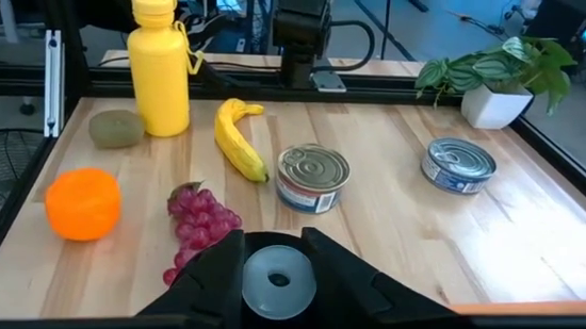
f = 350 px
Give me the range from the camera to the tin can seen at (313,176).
Roughly 398 millimeters.
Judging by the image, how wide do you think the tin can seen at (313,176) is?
Roughly 77 millimeters.
